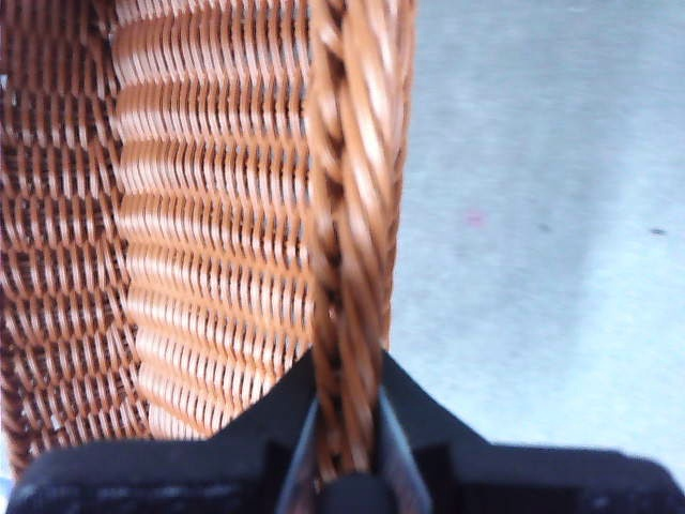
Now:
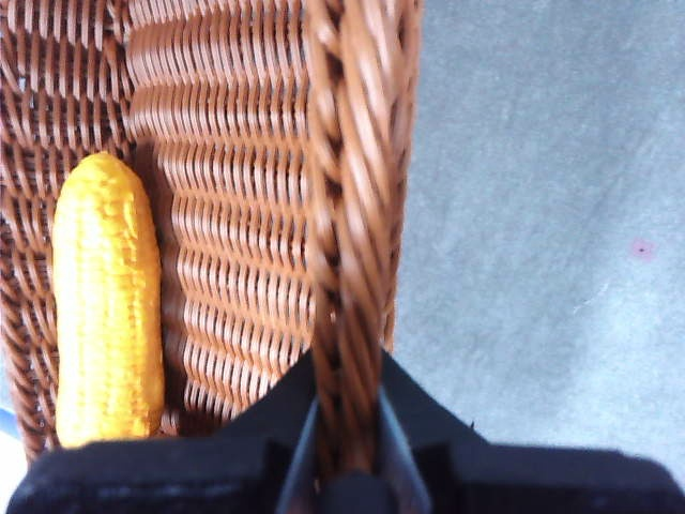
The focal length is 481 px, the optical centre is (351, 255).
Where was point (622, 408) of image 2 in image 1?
[495, 366]
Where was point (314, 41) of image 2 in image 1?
moved
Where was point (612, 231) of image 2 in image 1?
[446, 208]
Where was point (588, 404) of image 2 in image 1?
[466, 368]
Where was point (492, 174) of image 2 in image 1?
hidden
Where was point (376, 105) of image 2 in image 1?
moved
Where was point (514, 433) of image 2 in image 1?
hidden
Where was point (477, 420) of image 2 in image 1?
hidden
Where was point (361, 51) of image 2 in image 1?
moved
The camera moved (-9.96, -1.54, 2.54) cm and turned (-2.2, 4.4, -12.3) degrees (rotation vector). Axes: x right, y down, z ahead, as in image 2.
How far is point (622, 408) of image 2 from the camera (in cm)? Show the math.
Match in image 1: (495, 366)
Lens distortion: small
Corrected for the turn = (495, 366) rotated by (2.2, -4.4, 12.3) degrees = (431, 368)
Disparity in x = 431 - 622 = -191 px
Pixels from centre = 431 - 351 = 80 px
Depth = (focal length * move right - pixels from centre * move ahead) / disparity = (481 * (-9.96) - 80 * 2.54) / (-191) = (-4790.76 - 203.2) / (-191) = -4993.96 / (-191) = 26.1 cm
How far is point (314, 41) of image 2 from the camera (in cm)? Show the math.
Match in image 1: it moved, so can't triangulate
Estimated depth ≈ 8.9 cm
